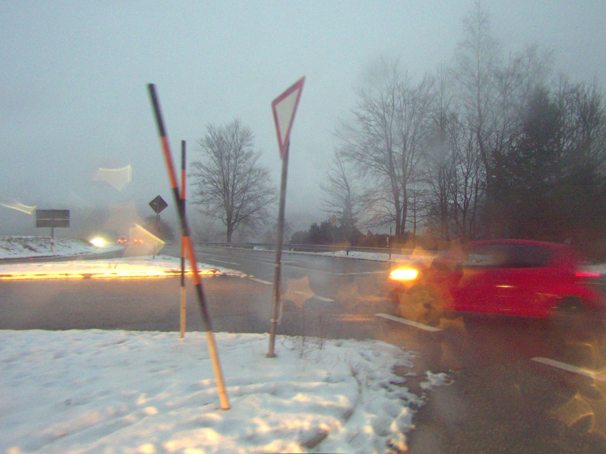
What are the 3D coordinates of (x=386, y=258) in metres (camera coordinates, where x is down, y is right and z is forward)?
(1.79, 4.87, 21.75)

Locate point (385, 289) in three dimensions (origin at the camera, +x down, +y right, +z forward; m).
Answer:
(1.57, 2.14, 9.62)

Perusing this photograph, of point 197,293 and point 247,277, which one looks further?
point 247,277

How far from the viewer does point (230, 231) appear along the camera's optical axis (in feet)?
163

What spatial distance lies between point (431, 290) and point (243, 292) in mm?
4248

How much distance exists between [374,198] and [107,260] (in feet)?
76.3

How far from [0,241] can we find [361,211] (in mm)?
27430

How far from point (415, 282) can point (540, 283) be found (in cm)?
204

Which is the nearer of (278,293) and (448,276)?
(448,276)

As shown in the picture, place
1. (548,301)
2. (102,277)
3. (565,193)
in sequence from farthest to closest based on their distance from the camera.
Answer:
(565,193), (102,277), (548,301)

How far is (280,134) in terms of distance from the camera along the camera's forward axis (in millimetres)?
3940

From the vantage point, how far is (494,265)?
643cm

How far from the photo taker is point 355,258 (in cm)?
2422

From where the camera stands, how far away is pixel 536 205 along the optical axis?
22841 millimetres

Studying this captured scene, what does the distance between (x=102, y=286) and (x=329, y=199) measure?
86.8 ft

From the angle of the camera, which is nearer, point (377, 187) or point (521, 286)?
point (521, 286)

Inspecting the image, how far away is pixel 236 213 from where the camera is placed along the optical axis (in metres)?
48.5

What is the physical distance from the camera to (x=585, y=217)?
22.7 meters

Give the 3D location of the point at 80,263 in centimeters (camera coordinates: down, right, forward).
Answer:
(109, -698, 1181)

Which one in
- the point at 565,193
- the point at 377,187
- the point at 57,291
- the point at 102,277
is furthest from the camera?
the point at 377,187

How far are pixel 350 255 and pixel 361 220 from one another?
9455 mm

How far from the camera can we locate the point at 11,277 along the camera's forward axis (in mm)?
10056

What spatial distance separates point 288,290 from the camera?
950cm
